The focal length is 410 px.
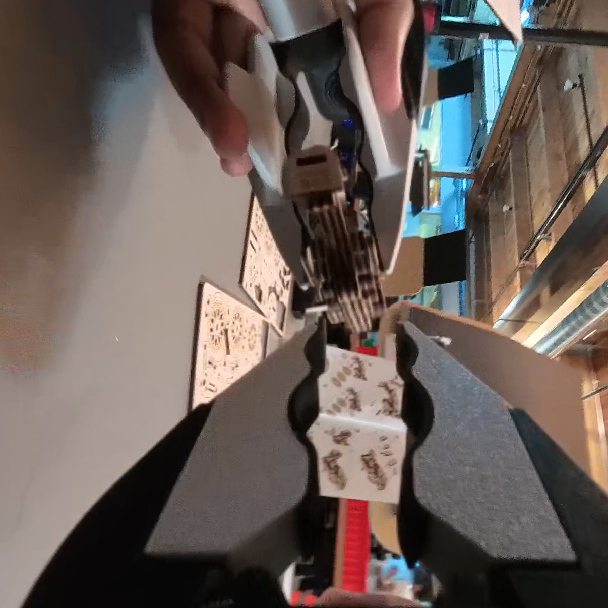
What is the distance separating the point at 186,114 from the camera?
0.241m

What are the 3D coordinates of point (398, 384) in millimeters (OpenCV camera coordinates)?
(120, 103, 481)

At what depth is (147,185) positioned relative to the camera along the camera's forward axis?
0.203 meters

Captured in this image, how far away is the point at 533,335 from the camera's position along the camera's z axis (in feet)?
14.525

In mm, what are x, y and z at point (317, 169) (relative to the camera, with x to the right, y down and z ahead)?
(7, -44, 147)

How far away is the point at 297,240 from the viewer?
0.173 metres

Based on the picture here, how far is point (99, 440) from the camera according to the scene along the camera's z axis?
16.8 cm

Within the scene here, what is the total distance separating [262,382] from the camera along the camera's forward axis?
101 millimetres

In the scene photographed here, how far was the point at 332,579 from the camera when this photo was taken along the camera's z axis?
5.042ft

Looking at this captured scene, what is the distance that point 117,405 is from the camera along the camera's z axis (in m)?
0.179

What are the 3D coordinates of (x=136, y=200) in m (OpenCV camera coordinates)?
(-0.068, -0.041, 0.194)

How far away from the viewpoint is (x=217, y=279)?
0.285 metres

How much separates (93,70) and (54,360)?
10.3cm

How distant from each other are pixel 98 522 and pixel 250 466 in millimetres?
26

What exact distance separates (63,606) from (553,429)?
2.398ft
